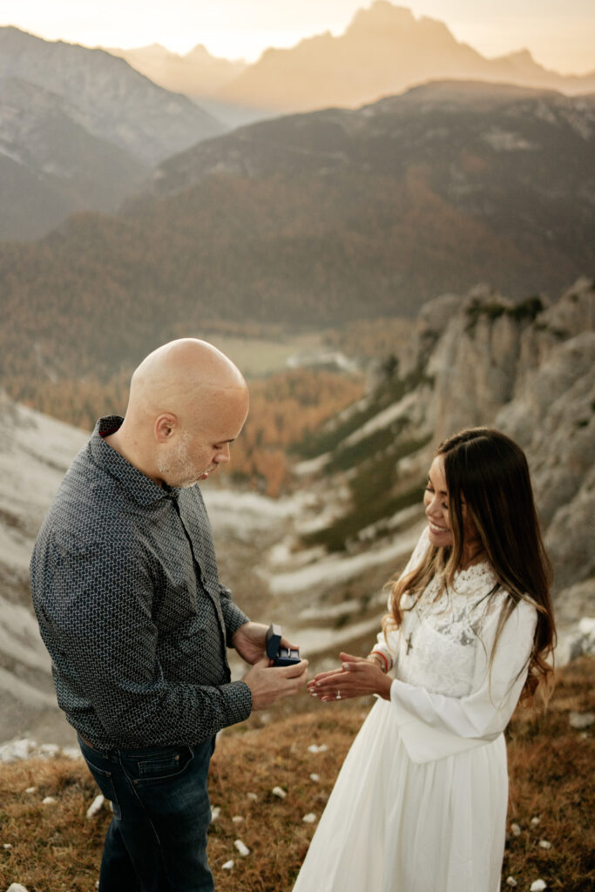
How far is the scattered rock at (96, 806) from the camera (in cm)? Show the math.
Opposite edges: (103, 795), (88, 819)
Real span ≈ 16.4 cm
Apparent span = √((103 − 88)² + (819 − 795)²) = 28 px
Focal length ≈ 640 px
Depth = focal length × real span ÷ apparent span = 640 × 16.4 ÷ 28 = 374.9 cm
